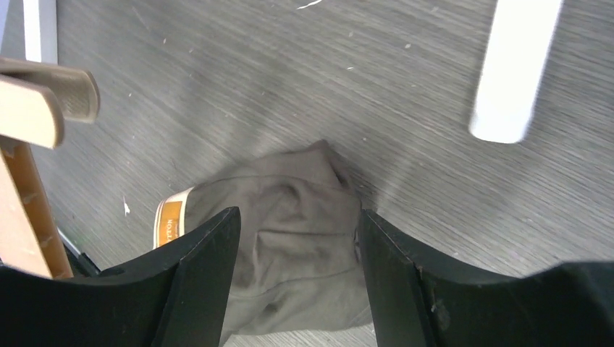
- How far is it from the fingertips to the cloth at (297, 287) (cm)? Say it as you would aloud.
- Ten centimetres
